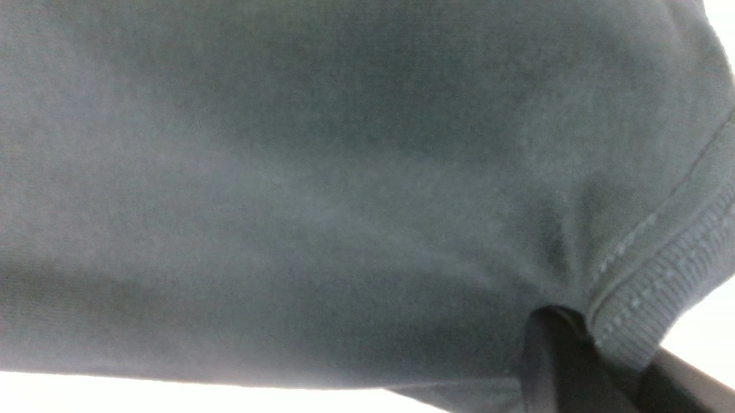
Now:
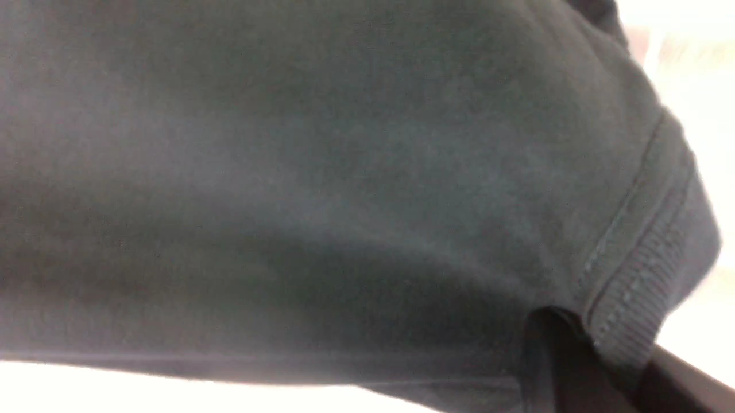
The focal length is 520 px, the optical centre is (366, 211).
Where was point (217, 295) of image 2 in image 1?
out of view
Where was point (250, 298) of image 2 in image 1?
out of view
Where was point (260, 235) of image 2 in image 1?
out of view
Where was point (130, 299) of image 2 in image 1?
out of view
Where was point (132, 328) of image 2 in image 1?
out of view
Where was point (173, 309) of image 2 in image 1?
out of view
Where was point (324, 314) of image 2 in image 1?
out of view
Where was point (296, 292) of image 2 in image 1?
out of view
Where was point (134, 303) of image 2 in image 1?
out of view
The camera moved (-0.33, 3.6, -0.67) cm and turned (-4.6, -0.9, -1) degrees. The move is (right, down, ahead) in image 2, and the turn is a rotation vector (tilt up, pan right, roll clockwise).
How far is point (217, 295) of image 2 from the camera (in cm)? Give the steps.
Same point in image 1: out of view, so can't triangulate
Estimated depth: about 13.0 cm
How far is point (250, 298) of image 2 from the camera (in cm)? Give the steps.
Same point in image 1: out of view, so can't triangulate
Estimated depth: about 12.9 cm
